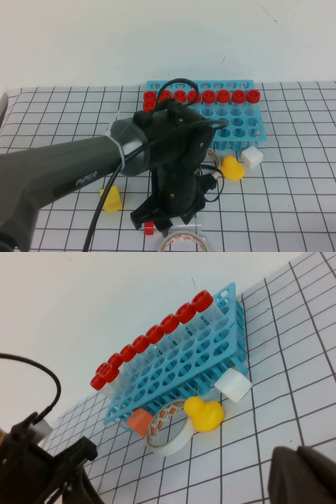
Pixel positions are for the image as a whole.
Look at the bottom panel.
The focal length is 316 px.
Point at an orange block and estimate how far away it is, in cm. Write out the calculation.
Location: (139, 422)
Opposite edges: (134, 430), (148, 412)
Span in pixels = sqrt((148 - 134)^2 + (430 - 412)^2) = 23 px
Actual span: about 3.4 cm
Depth = focal length * actual span / span in pixels = 316 * 3.4 / 23 = 46.7 cm
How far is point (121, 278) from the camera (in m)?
0.595
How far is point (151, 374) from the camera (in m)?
0.509
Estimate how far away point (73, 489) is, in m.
0.319
